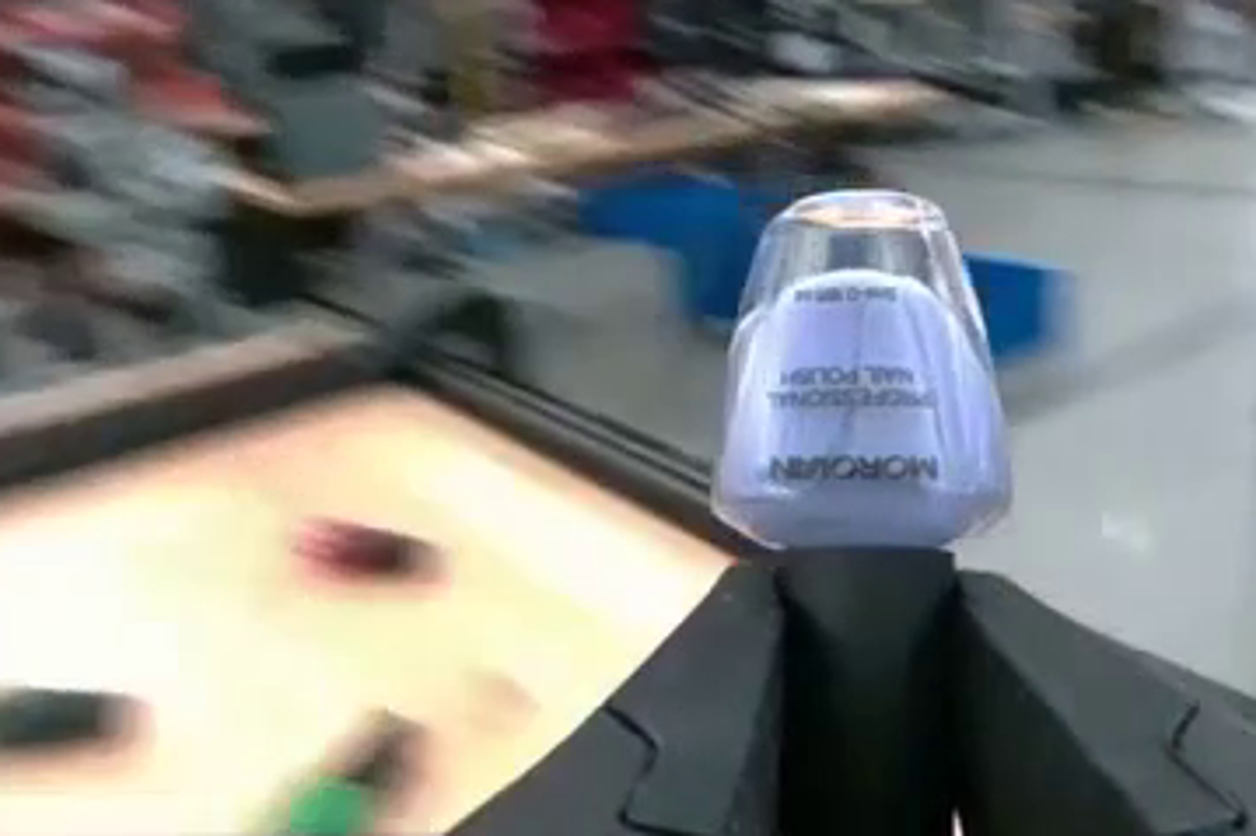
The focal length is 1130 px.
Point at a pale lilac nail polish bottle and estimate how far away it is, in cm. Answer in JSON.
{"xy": [862, 421], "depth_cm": 9.1}
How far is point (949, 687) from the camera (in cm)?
9.4
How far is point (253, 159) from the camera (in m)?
2.265
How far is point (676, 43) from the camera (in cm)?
460.4
